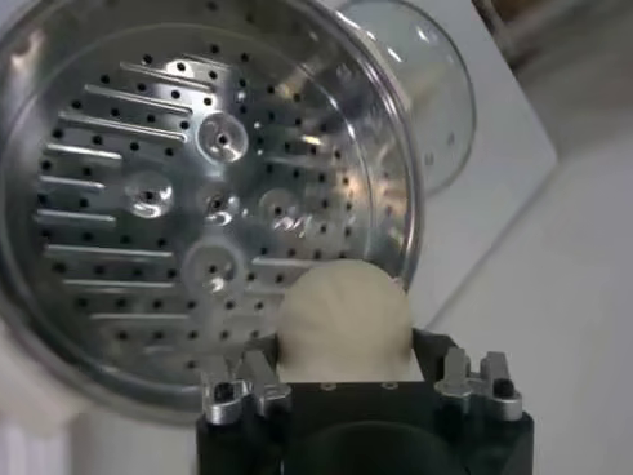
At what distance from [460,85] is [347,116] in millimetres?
353

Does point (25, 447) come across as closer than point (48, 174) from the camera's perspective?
No

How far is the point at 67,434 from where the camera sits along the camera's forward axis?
39.5cm

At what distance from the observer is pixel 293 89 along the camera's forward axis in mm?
375

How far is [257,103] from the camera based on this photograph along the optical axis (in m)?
0.363

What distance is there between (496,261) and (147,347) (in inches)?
19.45

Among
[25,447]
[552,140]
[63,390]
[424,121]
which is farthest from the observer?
[552,140]

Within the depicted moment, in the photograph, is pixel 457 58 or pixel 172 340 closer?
pixel 172 340

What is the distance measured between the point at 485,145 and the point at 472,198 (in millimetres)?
92

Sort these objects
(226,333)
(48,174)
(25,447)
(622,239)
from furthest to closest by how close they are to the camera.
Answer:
(622,239)
(25,447)
(226,333)
(48,174)

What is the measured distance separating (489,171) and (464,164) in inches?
2.08

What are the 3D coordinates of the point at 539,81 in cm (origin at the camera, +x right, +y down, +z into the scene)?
(64.7, -45.0, 121.2)

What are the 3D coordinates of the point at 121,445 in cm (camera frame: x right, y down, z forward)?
(-19.5, 20.8, 42.4)

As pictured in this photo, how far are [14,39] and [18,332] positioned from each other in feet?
0.517

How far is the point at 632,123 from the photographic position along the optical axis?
679 mm

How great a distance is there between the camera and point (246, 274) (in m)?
0.347

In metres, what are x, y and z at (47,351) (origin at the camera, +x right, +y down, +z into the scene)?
(-0.146, 0.062, 0.232)

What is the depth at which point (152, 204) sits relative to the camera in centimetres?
32.2

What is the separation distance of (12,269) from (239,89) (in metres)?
0.211

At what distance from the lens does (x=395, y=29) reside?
1.972 ft

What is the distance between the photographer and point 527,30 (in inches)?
50.14

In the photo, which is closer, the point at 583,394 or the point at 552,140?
the point at 583,394

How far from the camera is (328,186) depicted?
1.243 feet
